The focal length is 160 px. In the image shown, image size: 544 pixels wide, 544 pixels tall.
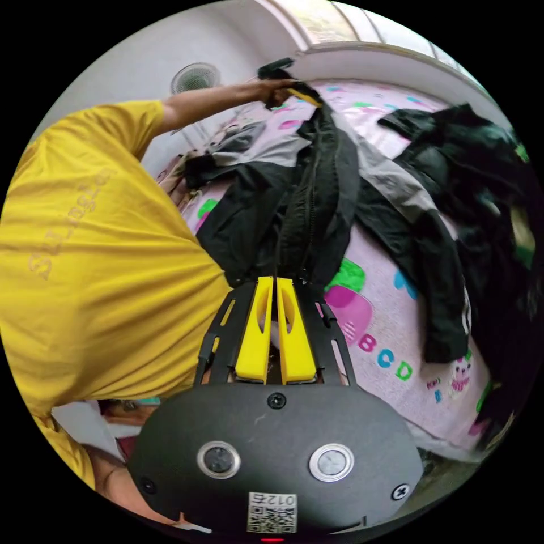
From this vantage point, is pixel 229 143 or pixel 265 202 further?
pixel 229 143

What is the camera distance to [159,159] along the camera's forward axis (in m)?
1.01

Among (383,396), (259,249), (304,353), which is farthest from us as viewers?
(259,249)

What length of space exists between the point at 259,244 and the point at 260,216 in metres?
0.11

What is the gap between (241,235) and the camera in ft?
1.83

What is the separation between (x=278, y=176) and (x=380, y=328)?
617 millimetres

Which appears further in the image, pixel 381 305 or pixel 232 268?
pixel 232 268

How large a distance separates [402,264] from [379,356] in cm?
23.8

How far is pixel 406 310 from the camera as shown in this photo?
309 millimetres

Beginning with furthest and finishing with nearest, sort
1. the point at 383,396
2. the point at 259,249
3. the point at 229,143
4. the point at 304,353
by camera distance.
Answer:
the point at 229,143 > the point at 259,249 > the point at 383,396 > the point at 304,353

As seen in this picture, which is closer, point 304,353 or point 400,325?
point 304,353

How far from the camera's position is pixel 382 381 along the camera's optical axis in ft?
0.92

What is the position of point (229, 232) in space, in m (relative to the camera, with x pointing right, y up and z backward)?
(-0.171, 0.176, -0.600)

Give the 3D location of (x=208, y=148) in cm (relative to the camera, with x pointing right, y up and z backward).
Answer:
(-45.8, 91.7, -85.7)

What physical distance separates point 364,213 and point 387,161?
0.24 metres

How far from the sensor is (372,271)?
36.8 centimetres

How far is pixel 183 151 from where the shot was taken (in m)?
1.09

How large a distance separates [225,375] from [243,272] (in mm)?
467

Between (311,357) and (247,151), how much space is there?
106.9 centimetres

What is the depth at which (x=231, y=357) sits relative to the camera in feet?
0.20

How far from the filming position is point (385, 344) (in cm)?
31.0

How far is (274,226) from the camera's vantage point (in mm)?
494

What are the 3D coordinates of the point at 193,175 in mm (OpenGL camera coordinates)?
(-471, 602, -760)
